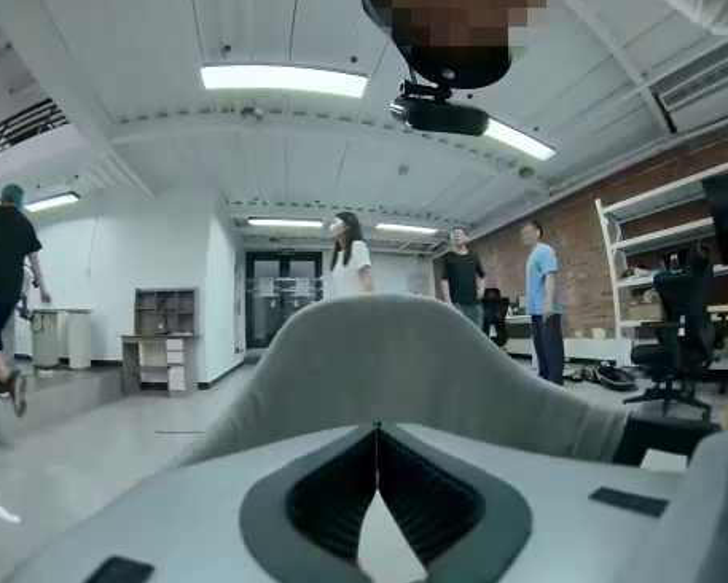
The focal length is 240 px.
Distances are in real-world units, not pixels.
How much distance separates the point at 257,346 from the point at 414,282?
139.01 inches

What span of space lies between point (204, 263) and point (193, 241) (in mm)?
369

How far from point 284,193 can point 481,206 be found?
3.589 m

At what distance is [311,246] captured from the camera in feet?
15.559

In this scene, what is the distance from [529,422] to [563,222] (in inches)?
164.12

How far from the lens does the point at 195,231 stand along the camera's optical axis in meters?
2.882

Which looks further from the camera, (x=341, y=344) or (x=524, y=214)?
(x=524, y=214)

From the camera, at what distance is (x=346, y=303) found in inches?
13.20

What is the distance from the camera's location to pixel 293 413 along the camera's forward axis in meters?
0.248

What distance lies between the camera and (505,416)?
10.33 inches

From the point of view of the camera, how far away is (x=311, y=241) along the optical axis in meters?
4.748

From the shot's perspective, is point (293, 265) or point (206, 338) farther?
point (293, 265)

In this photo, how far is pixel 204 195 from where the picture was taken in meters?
2.989

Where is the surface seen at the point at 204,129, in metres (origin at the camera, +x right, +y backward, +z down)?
(-1.578, -1.888, -1.616)

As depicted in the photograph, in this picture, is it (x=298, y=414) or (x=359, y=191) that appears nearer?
(x=298, y=414)

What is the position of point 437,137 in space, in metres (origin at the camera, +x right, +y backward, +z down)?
(0.860, -2.532, -1.850)

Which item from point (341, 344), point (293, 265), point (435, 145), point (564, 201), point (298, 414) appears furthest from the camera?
point (293, 265)

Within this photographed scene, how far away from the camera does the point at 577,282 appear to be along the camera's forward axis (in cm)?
282.4

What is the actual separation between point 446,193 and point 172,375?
15.497 feet

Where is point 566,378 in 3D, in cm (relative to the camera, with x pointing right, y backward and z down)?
(244.9, -225.3, 103.2)

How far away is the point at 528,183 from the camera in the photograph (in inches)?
117.31

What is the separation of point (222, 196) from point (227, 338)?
229.6cm

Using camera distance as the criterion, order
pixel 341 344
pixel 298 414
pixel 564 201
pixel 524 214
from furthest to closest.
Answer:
pixel 524 214
pixel 564 201
pixel 341 344
pixel 298 414
